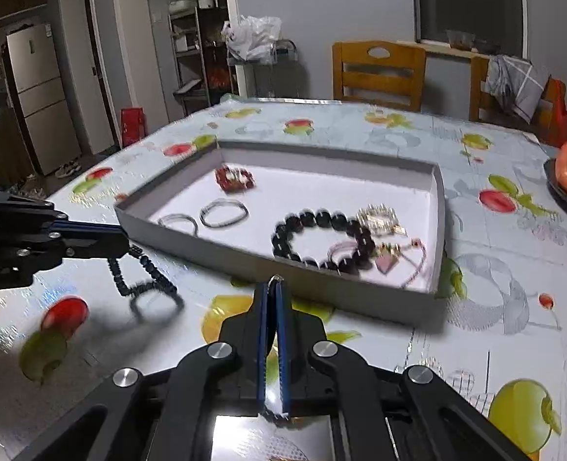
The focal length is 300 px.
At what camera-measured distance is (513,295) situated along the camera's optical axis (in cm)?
19.1

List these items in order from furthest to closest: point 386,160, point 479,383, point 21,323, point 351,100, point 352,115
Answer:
point 351,100, point 352,115, point 386,160, point 21,323, point 479,383

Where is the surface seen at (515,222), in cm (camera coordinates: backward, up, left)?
(-26.5, 0.6, -26.1)

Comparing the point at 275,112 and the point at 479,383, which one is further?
the point at 275,112

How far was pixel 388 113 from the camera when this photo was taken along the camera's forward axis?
0.582m

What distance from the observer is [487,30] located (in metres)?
0.884

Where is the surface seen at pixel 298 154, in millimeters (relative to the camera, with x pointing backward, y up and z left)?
(-367, 94, -19)

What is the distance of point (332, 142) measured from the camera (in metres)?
0.463

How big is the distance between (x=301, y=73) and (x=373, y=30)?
1.449 feet

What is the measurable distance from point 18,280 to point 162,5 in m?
2.872

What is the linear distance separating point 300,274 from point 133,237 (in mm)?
187

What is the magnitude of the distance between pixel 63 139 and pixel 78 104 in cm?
45.9

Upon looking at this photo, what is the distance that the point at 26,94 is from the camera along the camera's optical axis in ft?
6.792

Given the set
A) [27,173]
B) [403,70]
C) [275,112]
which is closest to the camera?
[275,112]

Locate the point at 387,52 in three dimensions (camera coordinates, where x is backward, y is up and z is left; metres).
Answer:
(-1.055, 0.740, -0.449)

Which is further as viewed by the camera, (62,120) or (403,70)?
(62,120)

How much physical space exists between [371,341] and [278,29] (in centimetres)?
135.2

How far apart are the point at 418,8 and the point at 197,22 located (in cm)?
186.4

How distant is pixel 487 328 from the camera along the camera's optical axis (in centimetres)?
17.3

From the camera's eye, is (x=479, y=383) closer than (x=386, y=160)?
Yes

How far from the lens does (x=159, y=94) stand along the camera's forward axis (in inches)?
91.59

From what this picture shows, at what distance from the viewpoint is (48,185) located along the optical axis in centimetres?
234.5

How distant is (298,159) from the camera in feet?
1.213
